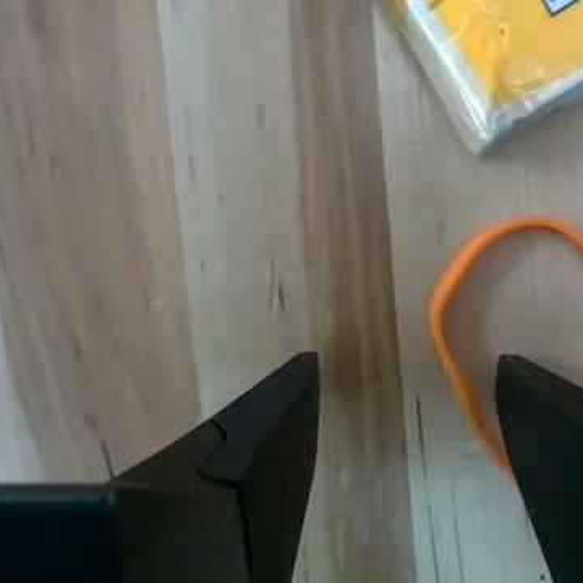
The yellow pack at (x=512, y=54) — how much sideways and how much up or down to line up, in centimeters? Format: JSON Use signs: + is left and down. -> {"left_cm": -1.6, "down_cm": -6.4}
